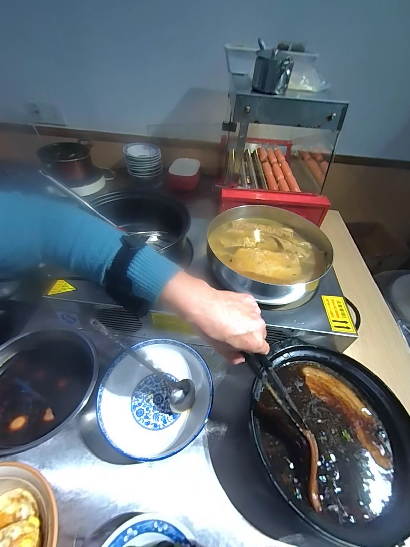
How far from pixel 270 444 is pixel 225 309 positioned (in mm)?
292

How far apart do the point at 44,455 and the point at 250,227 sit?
2.174 ft

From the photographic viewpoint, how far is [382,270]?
1.193m

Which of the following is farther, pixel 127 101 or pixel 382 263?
pixel 382 263

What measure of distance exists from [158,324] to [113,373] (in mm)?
140

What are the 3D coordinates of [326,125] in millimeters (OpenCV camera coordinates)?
(307, -375, 613)

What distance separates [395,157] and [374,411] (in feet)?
3.885

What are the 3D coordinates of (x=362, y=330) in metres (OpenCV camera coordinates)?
(0.432, 0.157, 0.662)

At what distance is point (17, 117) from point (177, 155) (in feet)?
2.732

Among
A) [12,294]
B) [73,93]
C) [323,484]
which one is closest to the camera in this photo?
[323,484]

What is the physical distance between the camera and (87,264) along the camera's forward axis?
0.300 metres

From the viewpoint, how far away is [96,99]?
3.315 feet

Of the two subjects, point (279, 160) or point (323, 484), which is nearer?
point (323, 484)

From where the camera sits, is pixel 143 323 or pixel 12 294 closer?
pixel 143 323

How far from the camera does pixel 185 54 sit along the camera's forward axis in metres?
0.692

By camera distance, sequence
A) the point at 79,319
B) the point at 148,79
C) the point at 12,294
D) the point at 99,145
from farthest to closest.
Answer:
1. the point at 12,294
2. the point at 99,145
3. the point at 148,79
4. the point at 79,319

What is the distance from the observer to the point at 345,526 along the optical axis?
0.357 metres

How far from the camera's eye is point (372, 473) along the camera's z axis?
398 millimetres

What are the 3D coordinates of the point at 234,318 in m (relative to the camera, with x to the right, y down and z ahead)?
(0.037, 0.058, 0.307)

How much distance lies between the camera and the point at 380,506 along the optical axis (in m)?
0.369

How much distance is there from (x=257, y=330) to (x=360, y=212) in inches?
50.35

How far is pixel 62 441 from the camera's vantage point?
0.465 meters

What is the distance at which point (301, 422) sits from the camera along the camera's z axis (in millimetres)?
403
